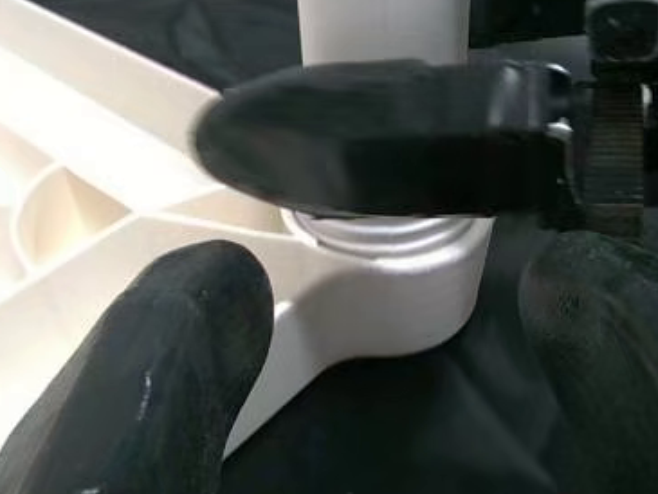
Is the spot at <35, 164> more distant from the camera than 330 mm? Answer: No
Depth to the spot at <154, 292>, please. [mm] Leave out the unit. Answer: 79
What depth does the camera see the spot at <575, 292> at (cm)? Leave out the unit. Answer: 8.7
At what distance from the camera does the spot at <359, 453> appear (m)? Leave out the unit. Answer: 0.150
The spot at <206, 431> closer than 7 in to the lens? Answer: Yes
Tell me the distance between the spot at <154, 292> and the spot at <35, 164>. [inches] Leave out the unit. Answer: 5.3
